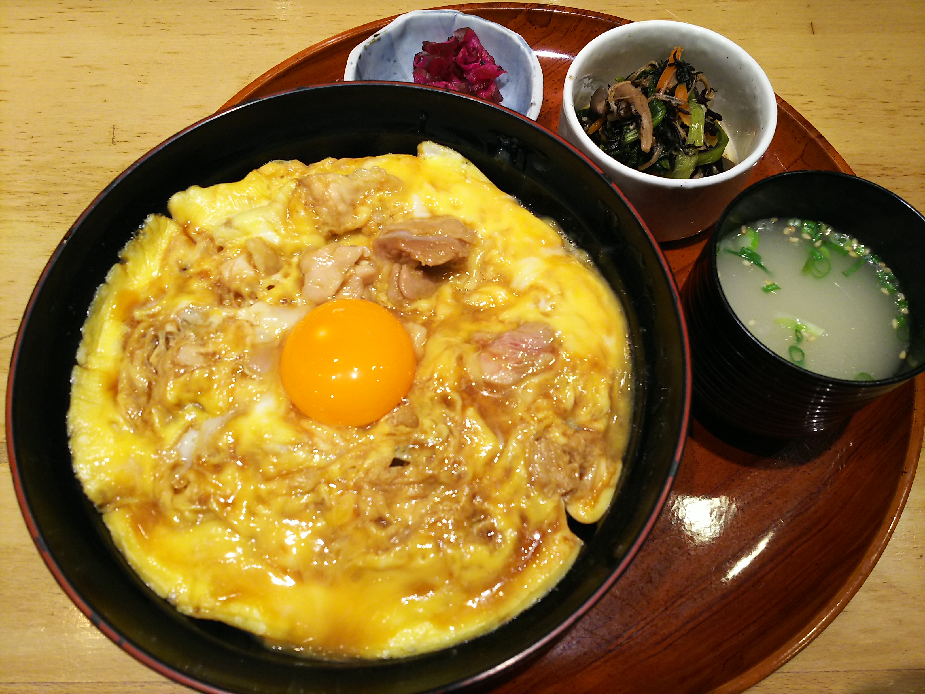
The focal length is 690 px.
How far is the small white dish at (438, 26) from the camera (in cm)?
30.9
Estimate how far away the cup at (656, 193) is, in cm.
29.7
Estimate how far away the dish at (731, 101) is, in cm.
29.7
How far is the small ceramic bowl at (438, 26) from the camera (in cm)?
30.9
